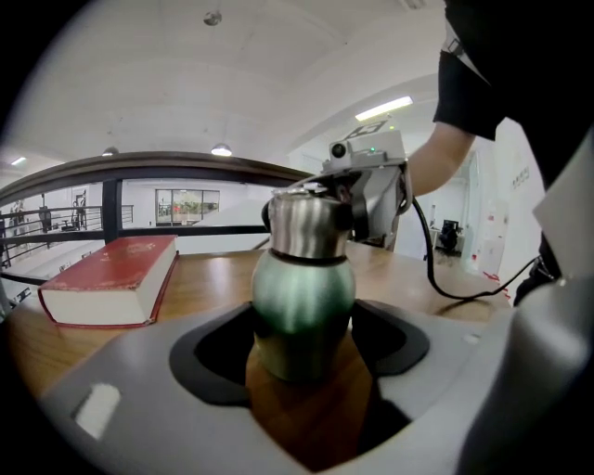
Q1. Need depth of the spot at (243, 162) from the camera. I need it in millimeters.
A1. Along the camera's viewing axis, the spot at (243, 162) is 400 millimeters out.

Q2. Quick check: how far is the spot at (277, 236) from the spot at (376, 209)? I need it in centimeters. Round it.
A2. In the real scene, the spot at (277, 236) and the spot at (376, 209) are separated by 6 centimeters, point to point.

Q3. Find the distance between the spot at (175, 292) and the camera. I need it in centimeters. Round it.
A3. The spot at (175, 292) appears at a camera distance of 16 centimeters.

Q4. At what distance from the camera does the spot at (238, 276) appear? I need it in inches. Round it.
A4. The range from the camera to the spot at (238, 276) is 9 inches.

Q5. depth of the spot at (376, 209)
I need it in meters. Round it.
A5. The spot at (376, 209) appears at a camera distance of 0.06 meters.

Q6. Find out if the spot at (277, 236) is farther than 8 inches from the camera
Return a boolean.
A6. False

